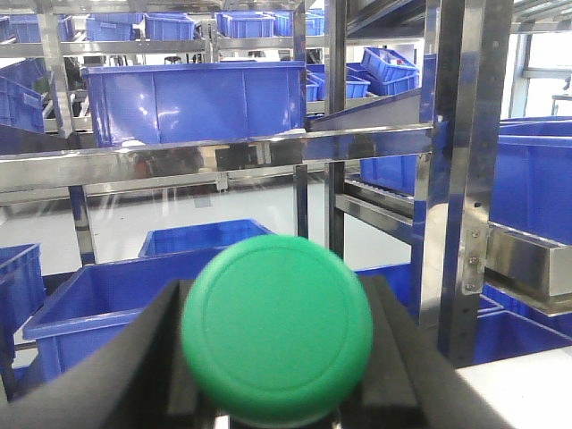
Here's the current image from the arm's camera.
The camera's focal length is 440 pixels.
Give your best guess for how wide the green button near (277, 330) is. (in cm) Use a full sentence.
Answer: In reality, the green button near (277, 330) is 3.5 cm wide.
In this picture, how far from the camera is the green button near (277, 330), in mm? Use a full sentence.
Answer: Looking through the camera, the green button near (277, 330) is about 81 mm away.
